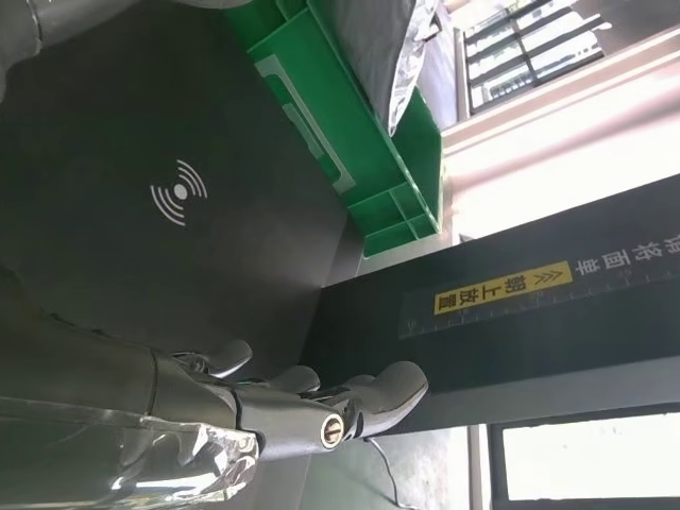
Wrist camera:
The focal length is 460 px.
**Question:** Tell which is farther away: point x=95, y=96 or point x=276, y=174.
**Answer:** Point x=276, y=174.

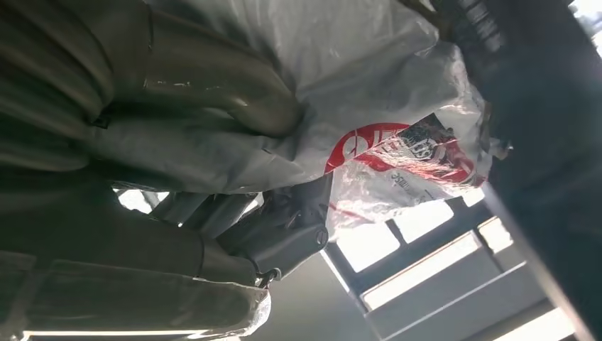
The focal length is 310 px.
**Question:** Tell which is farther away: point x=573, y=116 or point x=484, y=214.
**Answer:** Point x=484, y=214.

